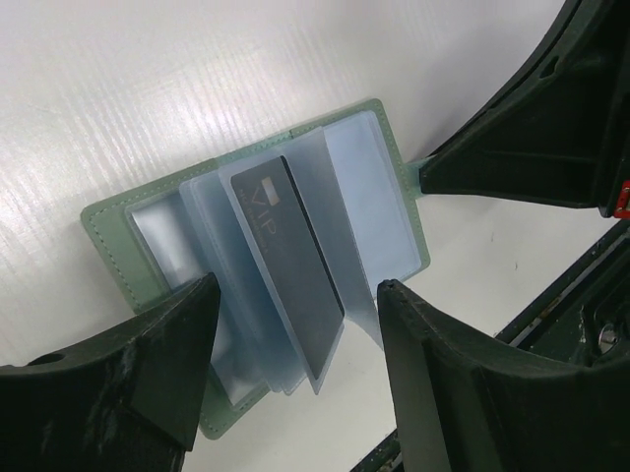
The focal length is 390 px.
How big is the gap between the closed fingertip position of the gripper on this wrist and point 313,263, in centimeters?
1.8

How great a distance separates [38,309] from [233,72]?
0.129 meters

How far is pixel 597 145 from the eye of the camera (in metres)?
0.162

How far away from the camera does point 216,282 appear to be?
14.4cm

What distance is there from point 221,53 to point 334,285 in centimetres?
11.7

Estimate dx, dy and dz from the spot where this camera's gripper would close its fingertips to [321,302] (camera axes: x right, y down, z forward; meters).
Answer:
(0.008, 0.008, 0.017)

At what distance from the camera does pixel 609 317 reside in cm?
34.3

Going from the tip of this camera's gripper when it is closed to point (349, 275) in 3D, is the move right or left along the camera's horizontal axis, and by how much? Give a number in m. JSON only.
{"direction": "right", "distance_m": 0.021}

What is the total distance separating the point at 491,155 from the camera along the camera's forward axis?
0.186 metres

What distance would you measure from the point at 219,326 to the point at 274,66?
0.413 ft

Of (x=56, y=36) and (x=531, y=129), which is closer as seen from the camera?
(x=56, y=36)

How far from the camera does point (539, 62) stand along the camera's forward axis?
164mm

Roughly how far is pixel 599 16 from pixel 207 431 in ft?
0.749

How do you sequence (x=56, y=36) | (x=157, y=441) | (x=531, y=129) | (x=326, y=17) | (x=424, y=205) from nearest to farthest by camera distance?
(x=157, y=441), (x=56, y=36), (x=531, y=129), (x=326, y=17), (x=424, y=205)

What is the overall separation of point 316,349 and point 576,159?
140 mm

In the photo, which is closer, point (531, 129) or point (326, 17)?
point (531, 129)

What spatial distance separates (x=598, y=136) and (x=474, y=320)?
0.146 metres

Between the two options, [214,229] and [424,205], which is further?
[424,205]

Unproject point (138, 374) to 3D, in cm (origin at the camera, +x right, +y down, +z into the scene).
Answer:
(-3.8, 2.8, 8.1)

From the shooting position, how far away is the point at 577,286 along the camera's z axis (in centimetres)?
33.0

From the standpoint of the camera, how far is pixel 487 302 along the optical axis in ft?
0.895

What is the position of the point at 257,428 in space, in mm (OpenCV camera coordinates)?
(-31, 95, 195)

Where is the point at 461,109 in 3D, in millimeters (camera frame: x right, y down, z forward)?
(93, -85, 247)

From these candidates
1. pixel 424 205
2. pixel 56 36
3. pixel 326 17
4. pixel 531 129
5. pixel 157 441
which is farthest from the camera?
pixel 424 205

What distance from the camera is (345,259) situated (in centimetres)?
17.3

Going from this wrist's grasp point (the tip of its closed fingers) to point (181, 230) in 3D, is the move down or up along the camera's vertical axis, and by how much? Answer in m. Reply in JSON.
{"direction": "up", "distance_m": 0.023}

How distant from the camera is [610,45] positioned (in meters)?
0.141
